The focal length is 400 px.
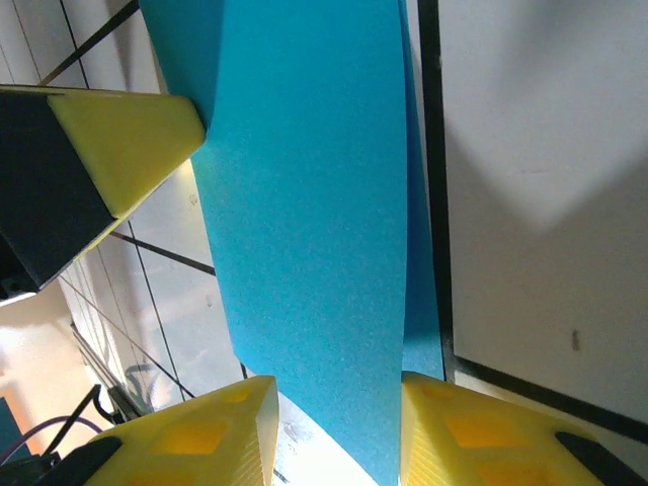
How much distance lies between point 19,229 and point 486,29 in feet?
0.394

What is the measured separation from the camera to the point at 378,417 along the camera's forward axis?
0.113 m

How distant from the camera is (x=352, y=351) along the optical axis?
0.111 m

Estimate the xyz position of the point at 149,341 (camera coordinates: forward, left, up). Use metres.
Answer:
(0.286, 0.125, -0.068)

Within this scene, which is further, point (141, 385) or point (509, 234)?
point (141, 385)

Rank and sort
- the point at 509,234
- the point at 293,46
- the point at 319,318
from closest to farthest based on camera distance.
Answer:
1. the point at 509,234
2. the point at 293,46
3. the point at 319,318

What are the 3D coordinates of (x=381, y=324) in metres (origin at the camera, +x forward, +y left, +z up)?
(0.099, -0.014, -0.019)

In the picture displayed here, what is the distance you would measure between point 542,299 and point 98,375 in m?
0.660

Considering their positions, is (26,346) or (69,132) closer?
(69,132)

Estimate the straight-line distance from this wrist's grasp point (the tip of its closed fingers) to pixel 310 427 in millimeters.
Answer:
64

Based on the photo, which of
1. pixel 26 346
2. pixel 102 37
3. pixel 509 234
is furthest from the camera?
pixel 26 346

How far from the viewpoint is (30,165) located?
10.1 centimetres

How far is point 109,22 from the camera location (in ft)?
0.523

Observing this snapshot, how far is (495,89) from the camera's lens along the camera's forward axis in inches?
2.48

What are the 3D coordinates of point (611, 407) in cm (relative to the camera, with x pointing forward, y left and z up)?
(6.6, -4.8, -2.7)

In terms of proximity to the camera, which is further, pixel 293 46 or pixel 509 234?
pixel 293 46

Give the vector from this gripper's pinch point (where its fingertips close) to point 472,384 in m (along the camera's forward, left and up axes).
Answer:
(-0.007, -0.030, 0.005)

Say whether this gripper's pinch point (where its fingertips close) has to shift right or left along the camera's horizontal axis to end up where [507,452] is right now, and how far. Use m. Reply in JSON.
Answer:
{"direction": "right", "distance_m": 0.025}

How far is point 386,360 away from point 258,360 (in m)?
0.071

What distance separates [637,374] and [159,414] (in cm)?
8.0

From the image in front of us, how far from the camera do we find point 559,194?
6.1 cm

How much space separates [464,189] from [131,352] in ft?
1.156

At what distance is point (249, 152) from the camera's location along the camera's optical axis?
11.7 centimetres

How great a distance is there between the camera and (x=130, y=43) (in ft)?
0.501

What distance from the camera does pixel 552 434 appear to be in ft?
0.203

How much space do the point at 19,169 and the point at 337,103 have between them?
82mm

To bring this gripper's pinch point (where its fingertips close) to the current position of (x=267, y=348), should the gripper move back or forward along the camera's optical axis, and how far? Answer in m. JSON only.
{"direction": "forward", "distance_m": 0.055}
